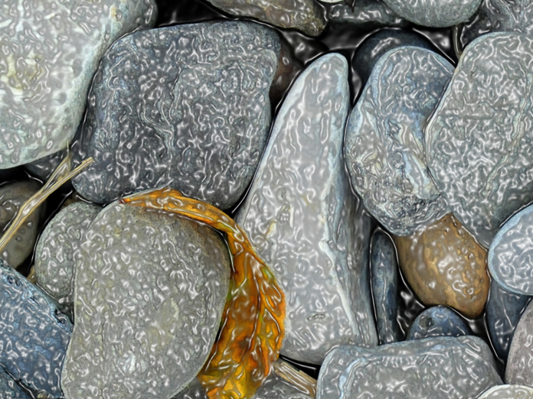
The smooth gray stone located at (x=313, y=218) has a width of 4.3 cm.
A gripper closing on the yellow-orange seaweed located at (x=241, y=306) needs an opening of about 2.0 cm.
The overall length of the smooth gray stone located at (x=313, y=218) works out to 9.7 cm.
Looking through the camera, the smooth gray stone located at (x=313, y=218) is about 31.7 cm away.
